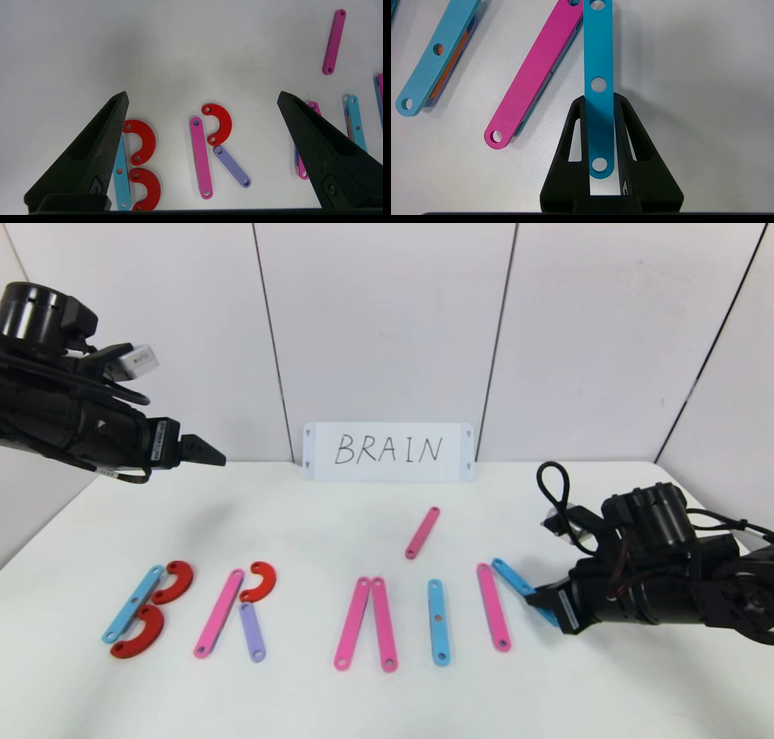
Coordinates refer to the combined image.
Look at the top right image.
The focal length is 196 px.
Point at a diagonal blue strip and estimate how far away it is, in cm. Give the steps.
Location: (598, 57)
Edge pixels: (584, 89), (613, 89)
Size in pixels = 613 - 584 = 29 px
Physical size ≈ 1.8 cm
Depth = focal length * physical size / size in pixels = 196 * 1.8 / 29 = 12.2 cm
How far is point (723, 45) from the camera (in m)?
0.131
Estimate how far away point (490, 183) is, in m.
0.156
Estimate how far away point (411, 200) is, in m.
0.167
